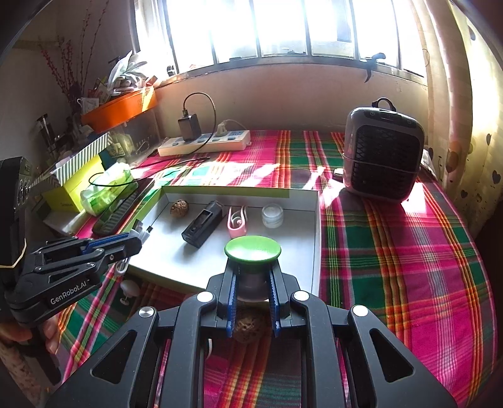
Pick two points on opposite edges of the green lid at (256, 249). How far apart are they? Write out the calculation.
Real size ≈ 3.2 cm
Endpoints: (224, 249), (280, 249)
Apparent size = 280 - 224 = 56 px
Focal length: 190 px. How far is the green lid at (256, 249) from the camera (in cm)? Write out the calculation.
Depth = focal length × real size / apparent size = 190 × 3.2 / 56 = 10.9 cm
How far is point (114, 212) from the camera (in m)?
0.309
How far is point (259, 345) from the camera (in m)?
0.141
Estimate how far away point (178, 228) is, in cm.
26.3
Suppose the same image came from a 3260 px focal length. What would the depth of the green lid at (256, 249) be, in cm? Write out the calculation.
Depth = focal length × real size / apparent size = 3260 × 3.2 / 56 = 186.3 cm
